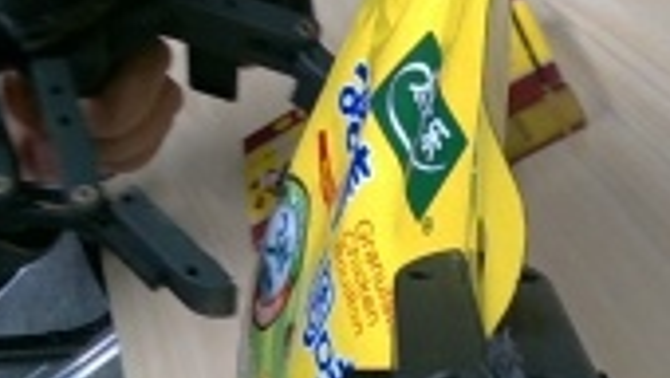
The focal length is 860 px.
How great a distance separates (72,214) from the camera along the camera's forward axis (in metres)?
0.24

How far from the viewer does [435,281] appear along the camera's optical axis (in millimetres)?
101

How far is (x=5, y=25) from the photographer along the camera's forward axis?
25.4 centimetres

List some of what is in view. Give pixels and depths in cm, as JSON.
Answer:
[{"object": "pouch", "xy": [411, 179], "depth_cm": 12.7}]

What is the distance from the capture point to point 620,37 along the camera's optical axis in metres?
0.30

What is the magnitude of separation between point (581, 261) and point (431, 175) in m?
0.15

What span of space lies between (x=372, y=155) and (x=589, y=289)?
0.441 feet

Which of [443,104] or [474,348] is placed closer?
[474,348]

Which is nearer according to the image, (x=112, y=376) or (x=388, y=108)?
(x=388, y=108)

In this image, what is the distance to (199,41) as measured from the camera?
270mm

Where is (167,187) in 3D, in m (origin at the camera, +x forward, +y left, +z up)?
(0.401, 0.077, 0.000)

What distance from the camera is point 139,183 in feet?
1.36

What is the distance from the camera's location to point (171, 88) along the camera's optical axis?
30.7cm

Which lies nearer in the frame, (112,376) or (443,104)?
(443,104)

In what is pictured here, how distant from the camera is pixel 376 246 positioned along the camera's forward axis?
129 millimetres

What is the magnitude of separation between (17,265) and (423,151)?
29.6cm

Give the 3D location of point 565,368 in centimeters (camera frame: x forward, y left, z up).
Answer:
(7.9, -2.2, -1.7)

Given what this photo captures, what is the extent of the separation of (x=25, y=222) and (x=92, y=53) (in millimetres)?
56
